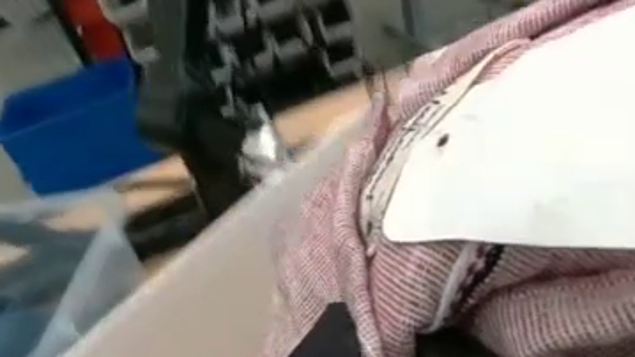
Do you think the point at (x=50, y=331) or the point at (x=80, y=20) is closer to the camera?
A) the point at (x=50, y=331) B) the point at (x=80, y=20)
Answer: A
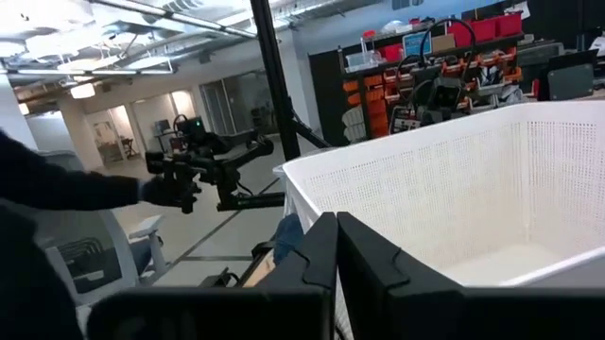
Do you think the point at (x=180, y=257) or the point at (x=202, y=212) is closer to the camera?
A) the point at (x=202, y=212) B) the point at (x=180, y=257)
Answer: B
